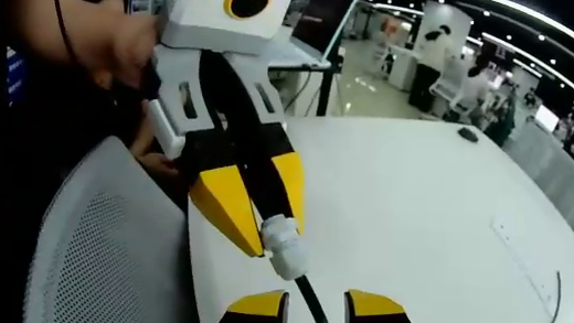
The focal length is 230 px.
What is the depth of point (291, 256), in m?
0.102
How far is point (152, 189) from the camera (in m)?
0.258
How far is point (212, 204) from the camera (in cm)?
10.0
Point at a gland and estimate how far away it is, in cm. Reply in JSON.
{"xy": [285, 248], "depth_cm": 10.2}
